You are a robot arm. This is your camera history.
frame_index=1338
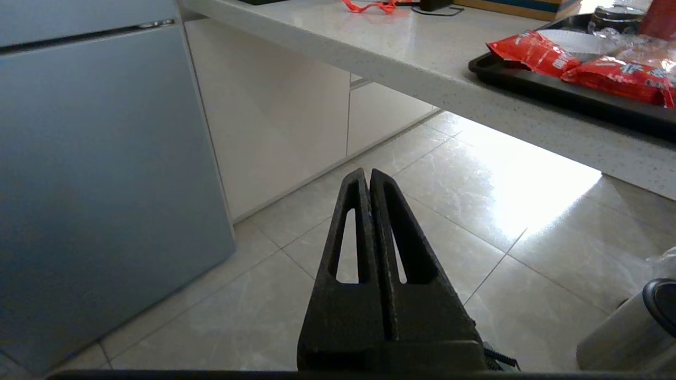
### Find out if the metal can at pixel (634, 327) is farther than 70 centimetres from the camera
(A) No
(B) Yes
(B) Yes

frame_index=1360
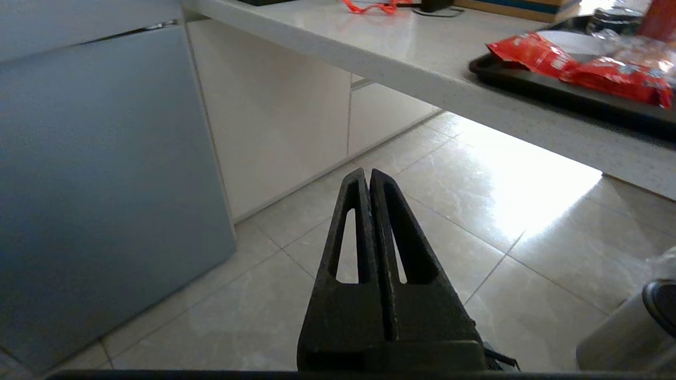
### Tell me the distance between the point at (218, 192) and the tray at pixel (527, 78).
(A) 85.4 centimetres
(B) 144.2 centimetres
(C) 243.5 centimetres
(A) 85.4 centimetres

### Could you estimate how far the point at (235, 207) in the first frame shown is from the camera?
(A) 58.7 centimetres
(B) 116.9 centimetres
(B) 116.9 centimetres

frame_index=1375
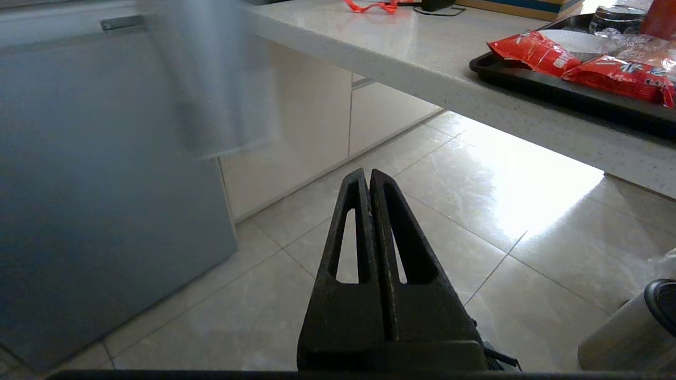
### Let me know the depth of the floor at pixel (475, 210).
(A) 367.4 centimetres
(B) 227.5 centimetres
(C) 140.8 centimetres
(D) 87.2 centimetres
(C) 140.8 centimetres

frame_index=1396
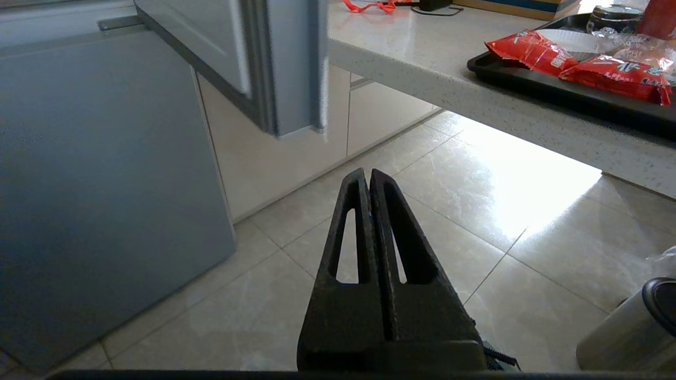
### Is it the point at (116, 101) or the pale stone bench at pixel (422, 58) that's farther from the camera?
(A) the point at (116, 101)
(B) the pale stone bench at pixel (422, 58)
(A) the point at (116, 101)

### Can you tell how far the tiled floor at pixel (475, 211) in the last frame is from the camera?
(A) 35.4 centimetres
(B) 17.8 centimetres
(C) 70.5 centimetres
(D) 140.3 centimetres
(D) 140.3 centimetres

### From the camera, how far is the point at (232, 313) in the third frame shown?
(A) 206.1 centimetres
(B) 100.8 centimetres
(B) 100.8 centimetres

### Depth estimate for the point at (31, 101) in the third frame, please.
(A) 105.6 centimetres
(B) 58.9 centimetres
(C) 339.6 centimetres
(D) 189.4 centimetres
(B) 58.9 centimetres

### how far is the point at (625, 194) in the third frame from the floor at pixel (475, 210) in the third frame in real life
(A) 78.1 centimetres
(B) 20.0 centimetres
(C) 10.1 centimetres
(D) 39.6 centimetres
(A) 78.1 centimetres

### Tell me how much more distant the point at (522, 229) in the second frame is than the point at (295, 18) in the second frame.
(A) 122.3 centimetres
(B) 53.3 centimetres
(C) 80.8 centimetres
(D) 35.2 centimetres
(C) 80.8 centimetres

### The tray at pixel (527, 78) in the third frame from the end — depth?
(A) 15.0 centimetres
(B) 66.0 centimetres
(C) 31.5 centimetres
(C) 31.5 centimetres

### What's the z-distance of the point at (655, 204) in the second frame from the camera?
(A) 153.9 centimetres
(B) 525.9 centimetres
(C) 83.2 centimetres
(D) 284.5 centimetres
(A) 153.9 centimetres

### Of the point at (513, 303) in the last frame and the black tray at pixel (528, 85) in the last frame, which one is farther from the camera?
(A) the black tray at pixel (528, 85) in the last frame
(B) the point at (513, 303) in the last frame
(B) the point at (513, 303) in the last frame

